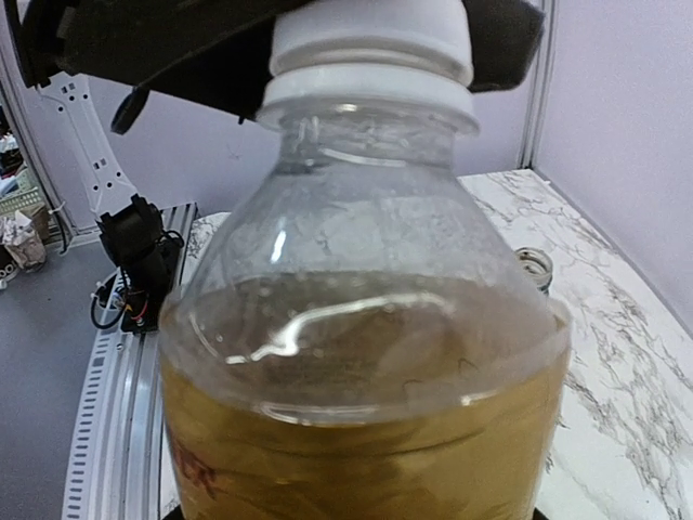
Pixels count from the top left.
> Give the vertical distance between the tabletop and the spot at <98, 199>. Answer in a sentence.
Measured up from the tabletop, the spot at <98, 199> is at 0.180 metres.
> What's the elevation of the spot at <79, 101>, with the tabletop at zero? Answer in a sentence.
The spot at <79, 101> is 0.298 metres above the tabletop.
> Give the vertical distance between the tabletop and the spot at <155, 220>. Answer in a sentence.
The spot at <155, 220> is 0.117 metres above the tabletop.
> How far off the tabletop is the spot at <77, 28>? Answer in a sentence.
The spot at <77, 28> is 0.365 metres above the tabletop.
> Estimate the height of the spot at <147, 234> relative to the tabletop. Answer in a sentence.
The spot at <147, 234> is 0.109 metres above the tabletop.
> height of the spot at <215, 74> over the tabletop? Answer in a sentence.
Relative to the tabletop, the height of the spot at <215, 74> is 0.341 metres.
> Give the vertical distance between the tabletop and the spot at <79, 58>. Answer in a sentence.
The spot at <79, 58> is 0.359 metres above the tabletop.
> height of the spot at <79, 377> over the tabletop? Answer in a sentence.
Relative to the tabletop, the height of the spot at <79, 377> is 0.000 metres.
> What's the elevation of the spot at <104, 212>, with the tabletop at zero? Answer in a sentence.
Relative to the tabletop, the height of the spot at <104, 212> is 0.162 metres.
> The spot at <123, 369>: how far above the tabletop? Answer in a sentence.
Relative to the tabletop, the height of the spot at <123, 369> is 0.000 metres.
